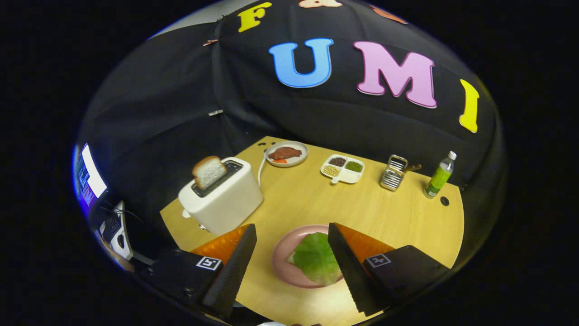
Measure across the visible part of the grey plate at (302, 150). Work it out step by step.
Actual size ≈ 20.5 cm
Edges: (264, 154), (307, 154)
Size in the image = 307 − 264 = 43 px
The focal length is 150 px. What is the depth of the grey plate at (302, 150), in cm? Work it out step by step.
Depth = focal length × actual size ÷ size in the image = 150 × 20.5 ÷ 43 = 71.5 cm
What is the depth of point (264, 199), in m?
0.485
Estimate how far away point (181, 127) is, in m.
0.689
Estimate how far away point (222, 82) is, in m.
0.769
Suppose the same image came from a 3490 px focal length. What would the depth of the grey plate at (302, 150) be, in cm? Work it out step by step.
Depth = focal length × actual size ÷ size in the image = 3490 × 20.5 ÷ 43 = 1663.8 cm
